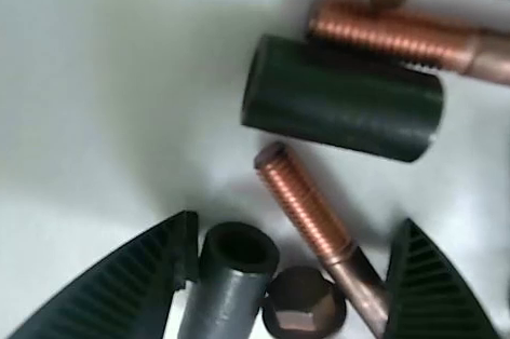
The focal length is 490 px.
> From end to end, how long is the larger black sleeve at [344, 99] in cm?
About 4 cm.
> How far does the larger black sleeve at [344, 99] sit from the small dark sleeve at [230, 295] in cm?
Roughly 6 cm in a straight line.
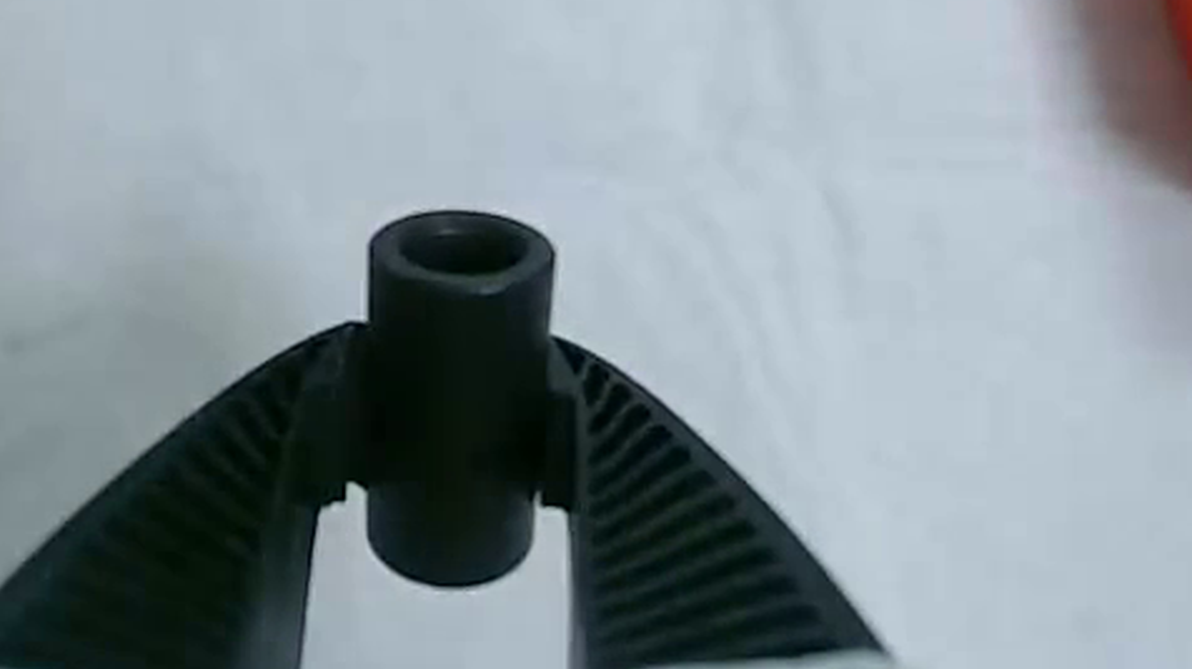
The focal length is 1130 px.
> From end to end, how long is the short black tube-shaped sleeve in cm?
About 4 cm.
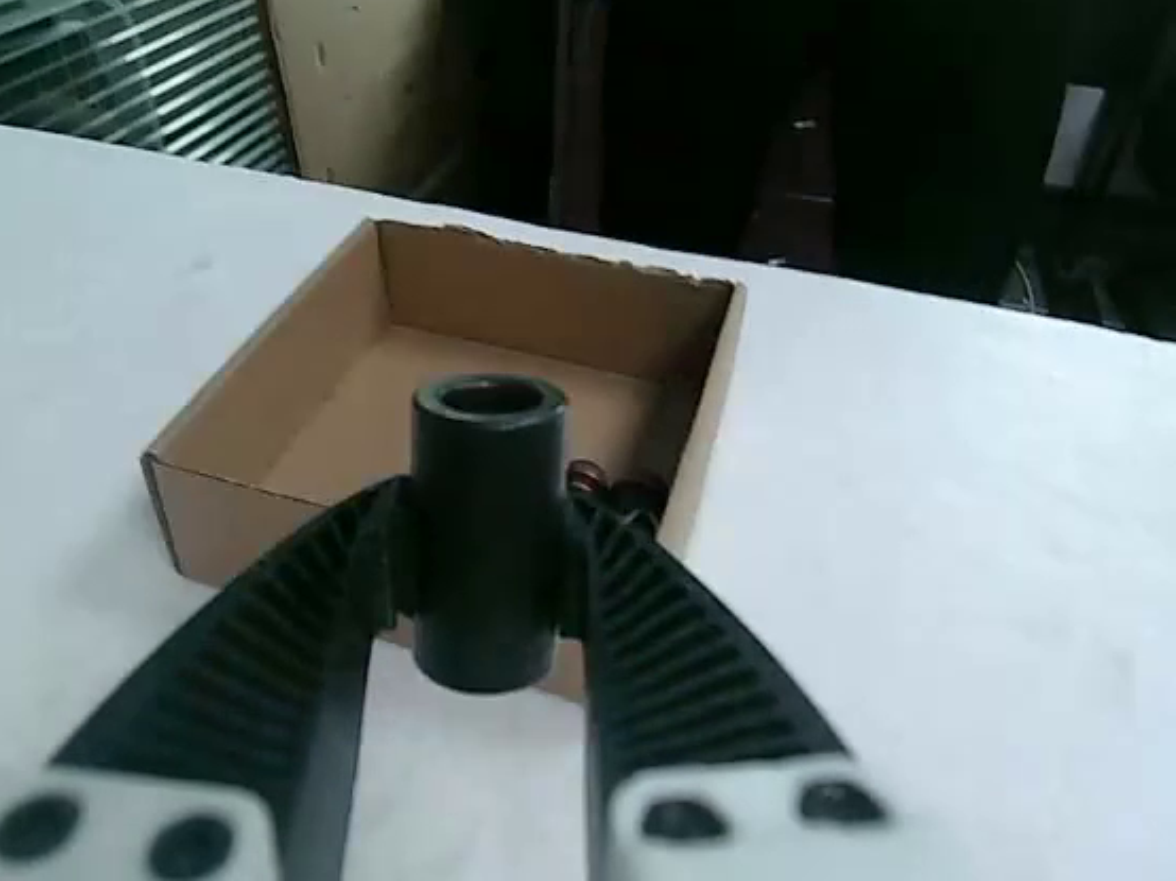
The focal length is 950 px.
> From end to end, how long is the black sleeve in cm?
About 5 cm.
